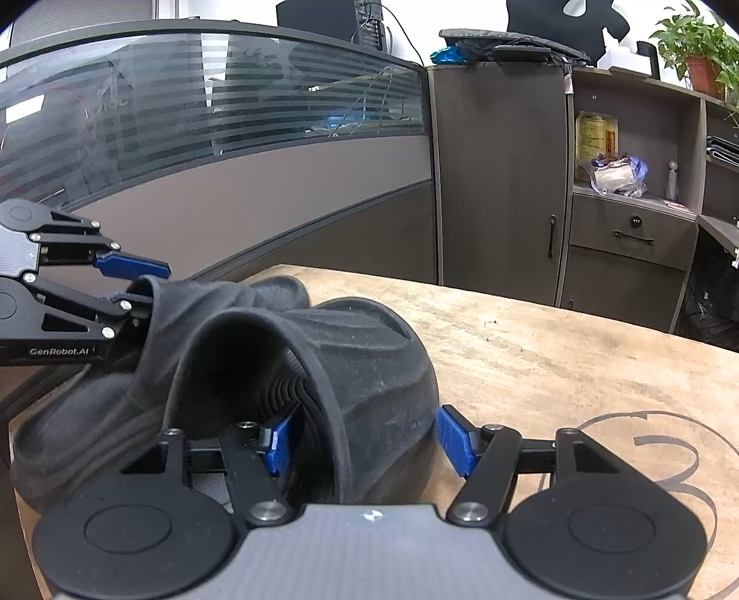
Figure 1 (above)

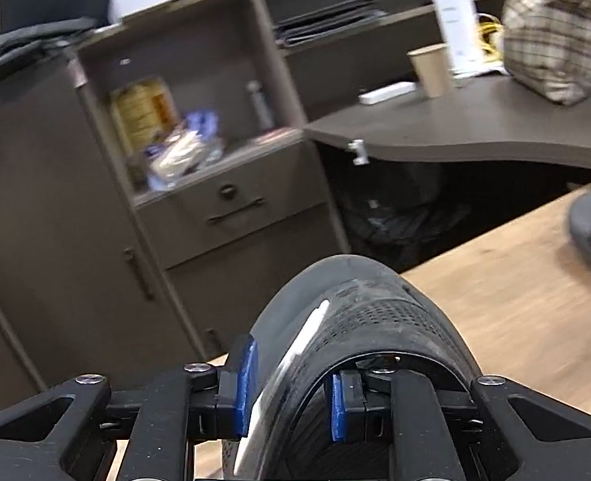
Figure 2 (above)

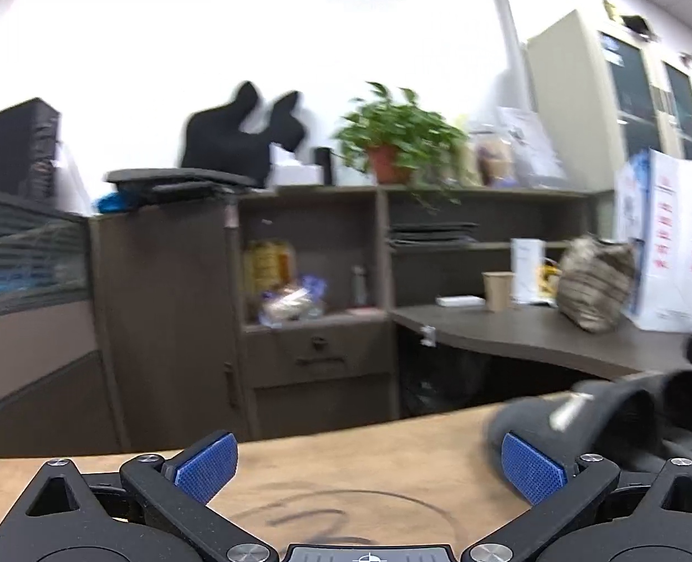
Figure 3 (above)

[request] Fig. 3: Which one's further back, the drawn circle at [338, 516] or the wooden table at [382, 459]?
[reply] wooden table
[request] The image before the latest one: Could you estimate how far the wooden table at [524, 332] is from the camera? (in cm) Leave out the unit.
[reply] 28.2
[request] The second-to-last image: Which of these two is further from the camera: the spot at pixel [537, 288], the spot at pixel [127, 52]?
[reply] spot at pixel [127, 52]
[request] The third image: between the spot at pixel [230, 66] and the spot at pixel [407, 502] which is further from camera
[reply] spot at pixel [230, 66]
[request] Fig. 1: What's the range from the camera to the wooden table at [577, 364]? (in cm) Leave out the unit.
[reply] 23.3
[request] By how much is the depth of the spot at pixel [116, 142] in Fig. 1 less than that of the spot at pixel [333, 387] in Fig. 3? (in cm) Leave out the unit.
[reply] 85.3
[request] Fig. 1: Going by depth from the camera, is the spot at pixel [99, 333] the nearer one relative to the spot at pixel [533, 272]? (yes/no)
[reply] Yes
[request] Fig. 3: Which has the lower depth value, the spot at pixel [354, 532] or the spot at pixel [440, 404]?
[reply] spot at pixel [354, 532]
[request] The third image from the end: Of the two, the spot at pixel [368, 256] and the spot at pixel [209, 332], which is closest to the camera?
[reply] spot at pixel [209, 332]
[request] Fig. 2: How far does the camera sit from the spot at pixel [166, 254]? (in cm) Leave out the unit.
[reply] 105.7
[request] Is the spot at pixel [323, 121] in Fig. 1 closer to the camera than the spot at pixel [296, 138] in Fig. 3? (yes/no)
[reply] Yes
